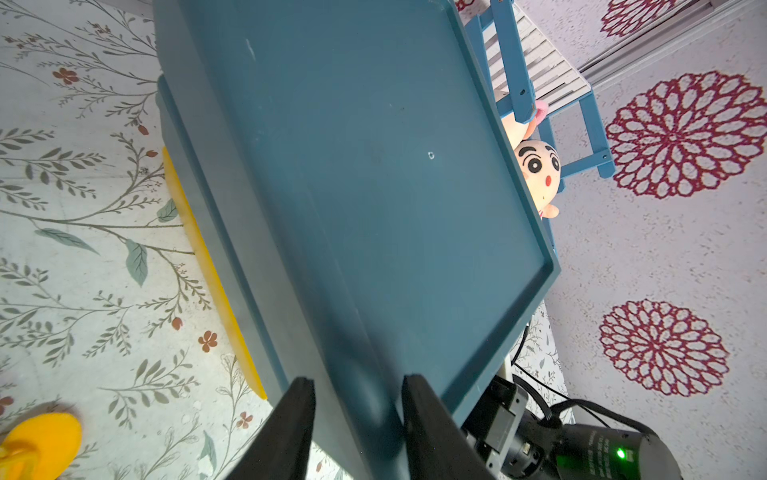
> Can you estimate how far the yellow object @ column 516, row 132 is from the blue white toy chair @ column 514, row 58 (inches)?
My estimate is 3.4 in.
